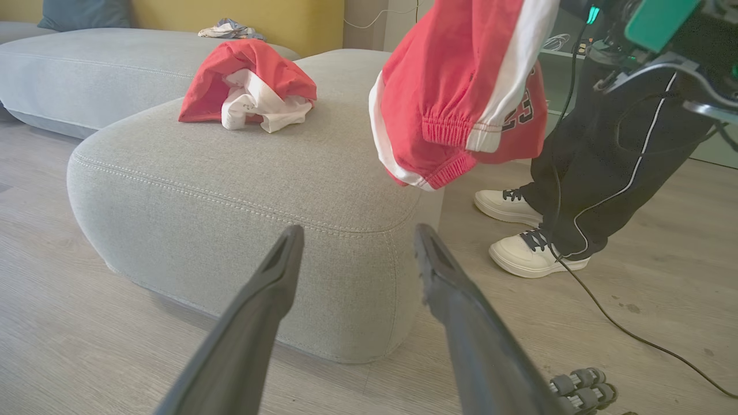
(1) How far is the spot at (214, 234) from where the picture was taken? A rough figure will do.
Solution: 34 centimetres
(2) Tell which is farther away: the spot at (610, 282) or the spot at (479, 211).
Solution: the spot at (479, 211)
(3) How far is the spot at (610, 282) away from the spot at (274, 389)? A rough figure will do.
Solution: 85 centimetres
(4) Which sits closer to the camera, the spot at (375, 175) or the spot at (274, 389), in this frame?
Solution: the spot at (375, 175)
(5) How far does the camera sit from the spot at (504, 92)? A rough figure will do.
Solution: 16 centimetres
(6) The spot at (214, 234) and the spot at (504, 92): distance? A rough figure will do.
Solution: 33 centimetres
